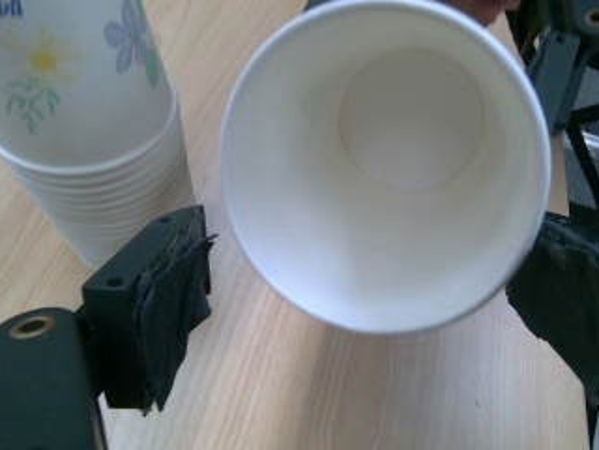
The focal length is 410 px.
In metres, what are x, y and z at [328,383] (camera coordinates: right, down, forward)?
(0.016, 0.083, 0.213)

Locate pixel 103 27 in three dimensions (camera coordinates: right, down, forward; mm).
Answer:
(-58, -59, 124)

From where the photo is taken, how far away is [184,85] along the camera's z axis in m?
0.314

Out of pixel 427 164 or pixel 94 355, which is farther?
pixel 427 164

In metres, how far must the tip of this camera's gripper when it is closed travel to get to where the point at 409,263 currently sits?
0.019

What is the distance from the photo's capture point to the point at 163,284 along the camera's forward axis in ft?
0.248

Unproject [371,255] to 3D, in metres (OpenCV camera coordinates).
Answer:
(0.021, 0.009, 0.119)

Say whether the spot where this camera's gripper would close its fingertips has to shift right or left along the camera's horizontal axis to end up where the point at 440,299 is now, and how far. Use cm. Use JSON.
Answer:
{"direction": "right", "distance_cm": 2.0}

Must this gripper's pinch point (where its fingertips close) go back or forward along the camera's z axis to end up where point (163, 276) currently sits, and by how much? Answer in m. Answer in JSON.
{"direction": "back", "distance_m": 0.036}

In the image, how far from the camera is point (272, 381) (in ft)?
0.691

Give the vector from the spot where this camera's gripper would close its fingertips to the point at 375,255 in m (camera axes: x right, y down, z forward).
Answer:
(0.007, 0.007, 0.008)

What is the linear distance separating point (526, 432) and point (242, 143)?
218 mm

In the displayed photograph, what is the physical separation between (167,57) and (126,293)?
0.308 metres

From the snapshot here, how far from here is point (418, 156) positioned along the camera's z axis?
0.133 meters

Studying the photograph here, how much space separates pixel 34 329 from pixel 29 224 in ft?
0.686

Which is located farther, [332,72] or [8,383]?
[332,72]

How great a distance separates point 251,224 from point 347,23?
0.173ft

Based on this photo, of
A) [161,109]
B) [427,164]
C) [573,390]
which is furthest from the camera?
[573,390]

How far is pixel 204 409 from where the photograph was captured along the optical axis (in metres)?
0.201

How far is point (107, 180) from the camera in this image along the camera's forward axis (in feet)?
0.526

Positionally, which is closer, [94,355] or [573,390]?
[94,355]

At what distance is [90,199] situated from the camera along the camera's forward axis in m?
0.167

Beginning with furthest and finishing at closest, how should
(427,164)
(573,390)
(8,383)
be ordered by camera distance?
(573,390)
(427,164)
(8,383)

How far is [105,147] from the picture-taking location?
149 mm

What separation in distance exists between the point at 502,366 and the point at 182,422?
17.6 cm

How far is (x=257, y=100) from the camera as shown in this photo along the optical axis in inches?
3.86

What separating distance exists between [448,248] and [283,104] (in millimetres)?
60
